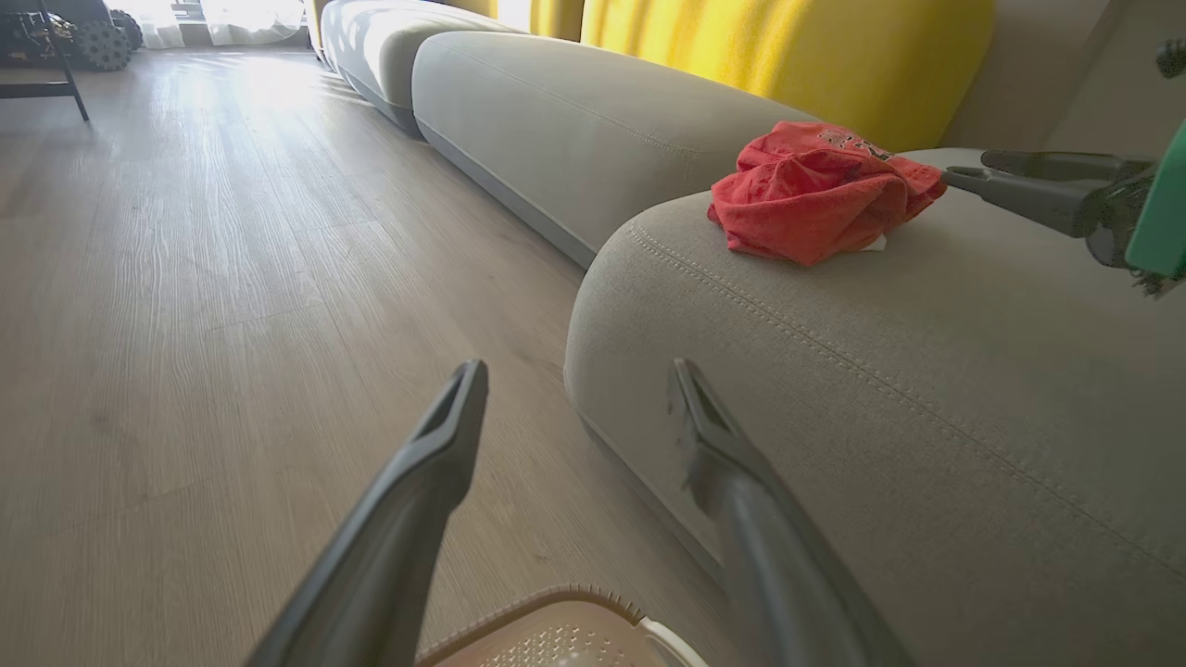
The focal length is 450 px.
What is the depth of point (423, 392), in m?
0.672
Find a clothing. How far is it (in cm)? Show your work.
Location: (821, 191)
Endpoints: (727, 176), (915, 216)
Apparent size = √((915 - 727)² + (216 - 176)²) = 192 px
Physical size ≈ 15.0 cm
Distance from the camera = focal length · physical size / apparent size = 450 · 15.0 / 192 = 35.2 cm
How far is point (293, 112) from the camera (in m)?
1.699
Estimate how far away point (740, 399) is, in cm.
34.9
